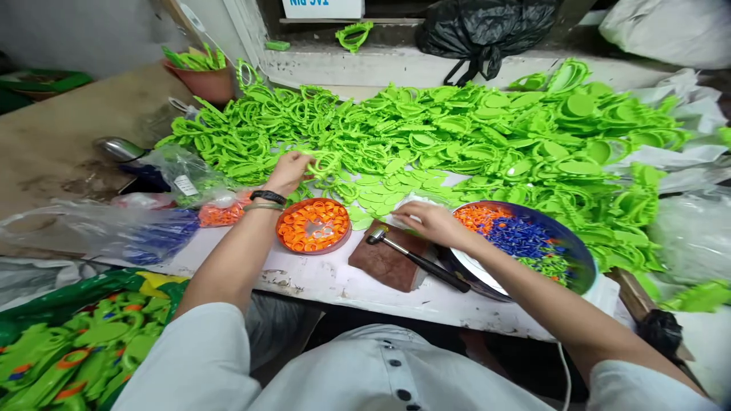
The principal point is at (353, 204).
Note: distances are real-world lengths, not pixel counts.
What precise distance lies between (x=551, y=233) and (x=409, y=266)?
0.370 m

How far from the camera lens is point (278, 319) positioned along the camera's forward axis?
0.577 m

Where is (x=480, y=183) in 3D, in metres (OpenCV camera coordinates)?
(0.350, -0.077, 0.490)

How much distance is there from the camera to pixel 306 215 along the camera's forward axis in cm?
45.2

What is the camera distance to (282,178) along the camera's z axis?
309 millimetres

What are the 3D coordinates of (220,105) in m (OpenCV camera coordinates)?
(-0.491, -0.489, 0.661)

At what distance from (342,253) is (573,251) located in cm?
49.8

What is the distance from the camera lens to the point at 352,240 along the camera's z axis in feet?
1.425

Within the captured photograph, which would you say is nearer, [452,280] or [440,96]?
[452,280]

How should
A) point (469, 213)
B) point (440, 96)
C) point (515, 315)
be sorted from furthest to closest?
point (440, 96) → point (469, 213) → point (515, 315)

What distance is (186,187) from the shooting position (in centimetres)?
43.2

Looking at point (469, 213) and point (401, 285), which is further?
point (469, 213)

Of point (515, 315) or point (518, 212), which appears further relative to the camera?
point (518, 212)

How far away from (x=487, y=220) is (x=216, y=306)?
54.9 centimetres

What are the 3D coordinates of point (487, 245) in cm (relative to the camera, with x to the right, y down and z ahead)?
(19.6, 7.8, 25.8)

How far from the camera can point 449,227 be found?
0.868ft

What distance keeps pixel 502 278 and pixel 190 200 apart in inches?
26.52

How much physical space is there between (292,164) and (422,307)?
1.433 feet

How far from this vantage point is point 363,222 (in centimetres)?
44.4

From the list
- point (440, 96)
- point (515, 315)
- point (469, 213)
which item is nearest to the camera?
point (515, 315)

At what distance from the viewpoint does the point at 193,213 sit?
452 millimetres

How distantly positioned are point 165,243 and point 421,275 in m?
0.561

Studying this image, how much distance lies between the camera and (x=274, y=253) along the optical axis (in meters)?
0.417
